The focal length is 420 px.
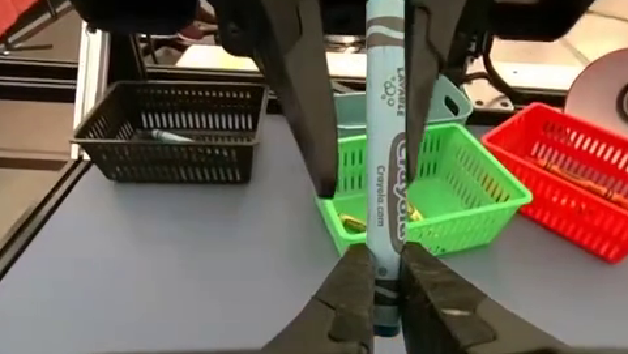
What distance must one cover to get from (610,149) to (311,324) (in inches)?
16.69

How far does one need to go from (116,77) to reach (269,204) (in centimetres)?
23.8

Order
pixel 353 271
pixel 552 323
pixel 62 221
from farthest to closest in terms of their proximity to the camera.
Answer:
1. pixel 62 221
2. pixel 552 323
3. pixel 353 271

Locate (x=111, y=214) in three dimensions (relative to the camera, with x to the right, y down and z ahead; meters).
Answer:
(-0.170, 0.032, 0.370)

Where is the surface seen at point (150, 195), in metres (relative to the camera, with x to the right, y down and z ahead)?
(-0.145, 0.017, 0.390)

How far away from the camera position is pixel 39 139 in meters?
1.826

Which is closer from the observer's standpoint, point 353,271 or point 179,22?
point 353,271

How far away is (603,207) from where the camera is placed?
301 millimetres

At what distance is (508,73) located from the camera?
58.3 centimetres

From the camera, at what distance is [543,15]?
16.8cm

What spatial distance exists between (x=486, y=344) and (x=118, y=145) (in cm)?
35.9

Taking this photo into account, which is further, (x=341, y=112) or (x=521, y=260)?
(x=341, y=112)

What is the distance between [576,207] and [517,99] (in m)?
0.217

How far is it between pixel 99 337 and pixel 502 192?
30.6cm

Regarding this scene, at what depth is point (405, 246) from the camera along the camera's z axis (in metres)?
0.100

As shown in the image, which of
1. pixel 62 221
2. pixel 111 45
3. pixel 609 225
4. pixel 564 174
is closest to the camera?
pixel 609 225

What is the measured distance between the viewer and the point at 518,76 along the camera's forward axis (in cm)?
57.5

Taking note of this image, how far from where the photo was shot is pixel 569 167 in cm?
41.0

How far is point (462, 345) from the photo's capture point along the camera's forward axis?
59 mm

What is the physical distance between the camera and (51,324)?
0.287 meters

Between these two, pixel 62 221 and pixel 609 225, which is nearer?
pixel 609 225

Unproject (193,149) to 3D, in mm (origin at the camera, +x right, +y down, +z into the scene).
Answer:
(-100, -23, 366)

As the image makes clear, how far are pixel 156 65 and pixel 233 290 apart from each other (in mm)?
343
